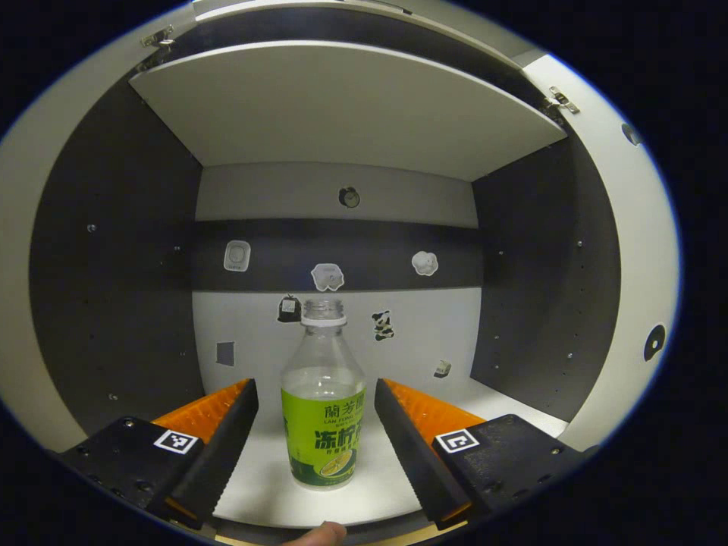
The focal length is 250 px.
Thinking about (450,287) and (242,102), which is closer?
(242,102)

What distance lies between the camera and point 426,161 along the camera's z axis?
1.124 ft

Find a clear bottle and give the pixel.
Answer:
[322,425]

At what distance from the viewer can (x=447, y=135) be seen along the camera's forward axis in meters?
0.26

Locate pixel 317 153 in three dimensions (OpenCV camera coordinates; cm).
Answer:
(-6.0, -19.9, 31.0)

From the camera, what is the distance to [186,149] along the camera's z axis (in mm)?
221

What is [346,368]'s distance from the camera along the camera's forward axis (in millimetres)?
142

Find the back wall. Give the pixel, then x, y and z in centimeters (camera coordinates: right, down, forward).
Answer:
(326, 276), at (-5.1, 0.5, 32.8)

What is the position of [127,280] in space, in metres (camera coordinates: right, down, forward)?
(-0.203, 0.007, 0.136)

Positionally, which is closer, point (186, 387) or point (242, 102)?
point (242, 102)

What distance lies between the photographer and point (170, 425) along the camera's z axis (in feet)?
0.20

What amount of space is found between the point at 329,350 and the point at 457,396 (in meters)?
0.34

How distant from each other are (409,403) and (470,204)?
1.331ft

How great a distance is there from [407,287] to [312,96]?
31.1 cm

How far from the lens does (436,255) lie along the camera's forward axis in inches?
14.88

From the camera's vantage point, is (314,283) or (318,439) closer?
(318,439)

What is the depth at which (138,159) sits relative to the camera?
0.13 meters

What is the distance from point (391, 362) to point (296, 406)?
0.830 feet

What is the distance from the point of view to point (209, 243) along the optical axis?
0.28 m
